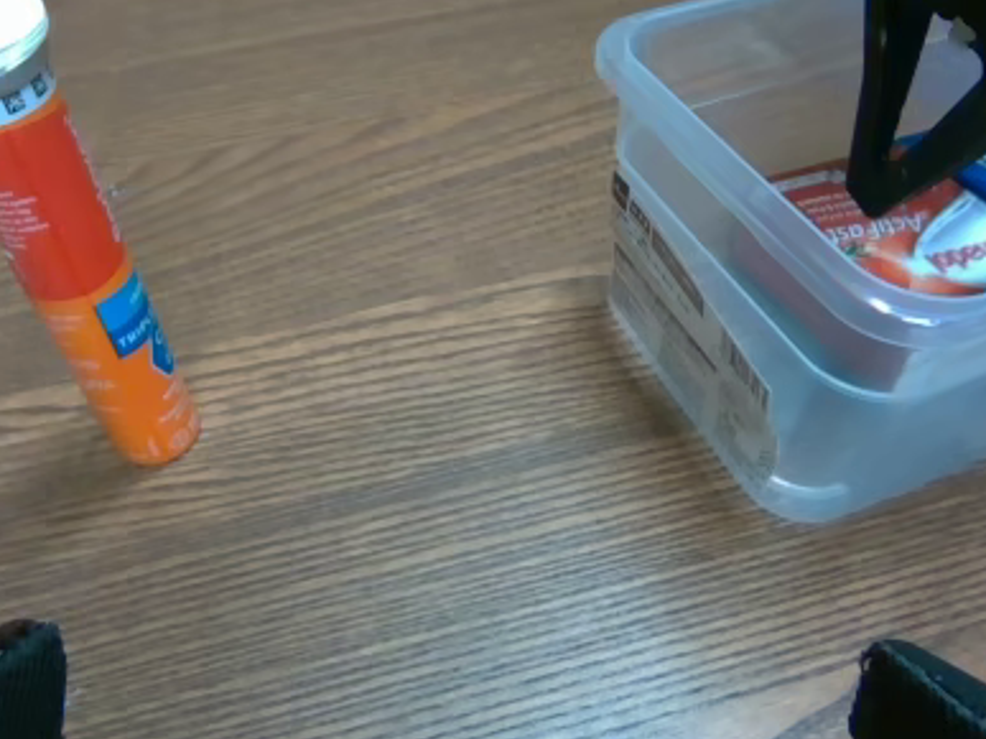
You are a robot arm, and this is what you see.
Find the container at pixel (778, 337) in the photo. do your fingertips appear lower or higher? In the photo, the fingertips appear lower than the container at pixel (778, 337).
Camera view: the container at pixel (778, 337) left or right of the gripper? Right, judging by the image.
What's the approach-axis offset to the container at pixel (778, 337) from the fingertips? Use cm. Approximately 11.1 cm.
